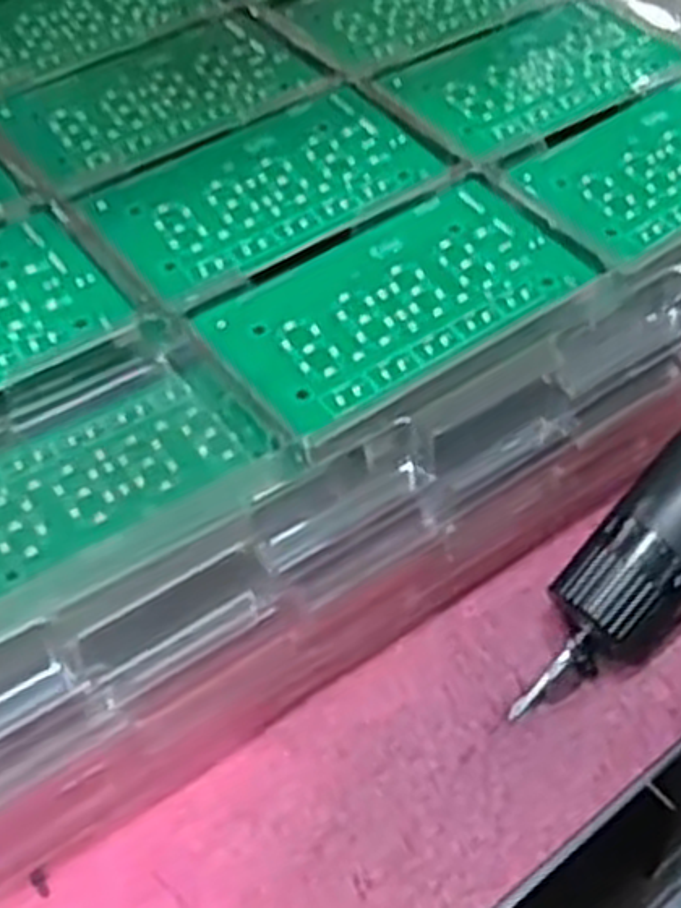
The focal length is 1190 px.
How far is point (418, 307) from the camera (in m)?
0.347
